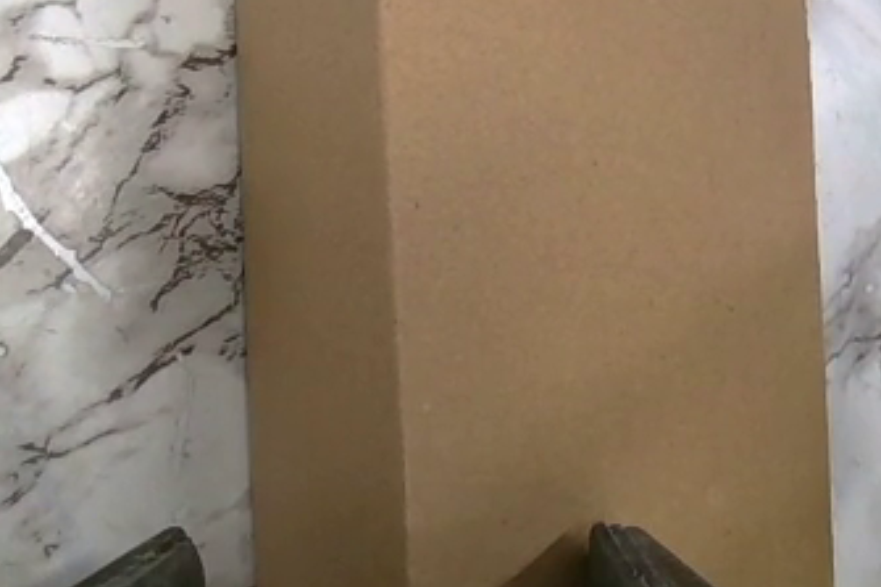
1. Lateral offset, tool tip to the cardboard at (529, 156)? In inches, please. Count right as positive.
0.8
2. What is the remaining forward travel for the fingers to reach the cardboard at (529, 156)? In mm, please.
41
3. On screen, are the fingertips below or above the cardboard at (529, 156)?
below
